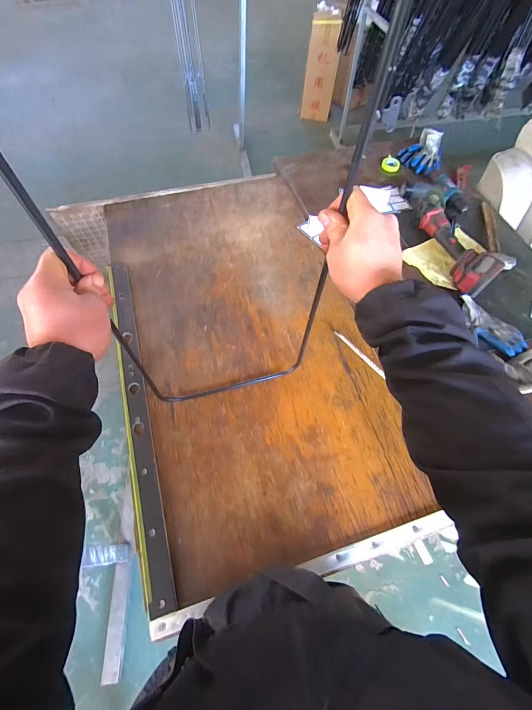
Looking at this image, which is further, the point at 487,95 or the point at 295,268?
the point at 487,95

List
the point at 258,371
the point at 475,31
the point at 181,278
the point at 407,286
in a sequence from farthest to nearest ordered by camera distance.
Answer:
the point at 475,31 → the point at 181,278 → the point at 258,371 → the point at 407,286

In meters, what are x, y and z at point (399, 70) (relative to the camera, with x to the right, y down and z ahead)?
(0.736, -1.570, 1.767)

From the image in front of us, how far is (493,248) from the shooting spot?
100.7cm

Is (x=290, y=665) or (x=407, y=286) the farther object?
(x=407, y=286)

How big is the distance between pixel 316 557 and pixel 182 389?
1.520 ft

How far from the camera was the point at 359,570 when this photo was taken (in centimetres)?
125.6

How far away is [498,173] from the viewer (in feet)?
3.768

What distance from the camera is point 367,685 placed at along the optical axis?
0.720 feet

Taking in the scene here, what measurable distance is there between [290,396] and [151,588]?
470mm

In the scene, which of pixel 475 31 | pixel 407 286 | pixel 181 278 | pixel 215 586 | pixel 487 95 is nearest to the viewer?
pixel 407 286

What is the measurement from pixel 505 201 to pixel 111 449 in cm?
189.2

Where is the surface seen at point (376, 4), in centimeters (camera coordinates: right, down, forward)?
(62.0, -197.4, 180.3)

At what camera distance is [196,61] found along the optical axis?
6.123ft

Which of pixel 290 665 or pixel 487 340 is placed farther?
pixel 487 340

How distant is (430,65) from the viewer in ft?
5.647

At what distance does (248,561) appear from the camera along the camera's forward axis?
2.056 ft

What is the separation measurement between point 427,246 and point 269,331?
0.602 metres

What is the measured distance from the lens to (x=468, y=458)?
0.279m

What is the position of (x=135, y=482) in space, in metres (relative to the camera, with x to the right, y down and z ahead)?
(-0.278, 0.270, 0.681)

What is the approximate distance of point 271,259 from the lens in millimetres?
992

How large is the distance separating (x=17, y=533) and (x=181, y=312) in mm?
700

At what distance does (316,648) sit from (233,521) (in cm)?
41.7
